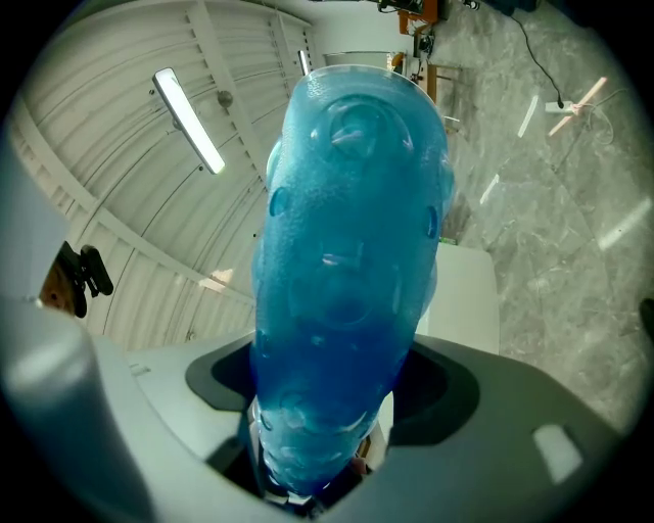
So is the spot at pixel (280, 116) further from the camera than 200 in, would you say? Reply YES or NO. NO.
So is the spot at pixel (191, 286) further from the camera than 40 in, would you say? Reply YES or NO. YES.
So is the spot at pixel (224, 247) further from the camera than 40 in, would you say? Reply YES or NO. YES.
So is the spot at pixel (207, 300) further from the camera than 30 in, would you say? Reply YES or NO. YES.
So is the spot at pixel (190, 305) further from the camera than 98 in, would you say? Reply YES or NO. NO.
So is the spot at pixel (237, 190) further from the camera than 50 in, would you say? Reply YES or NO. YES.
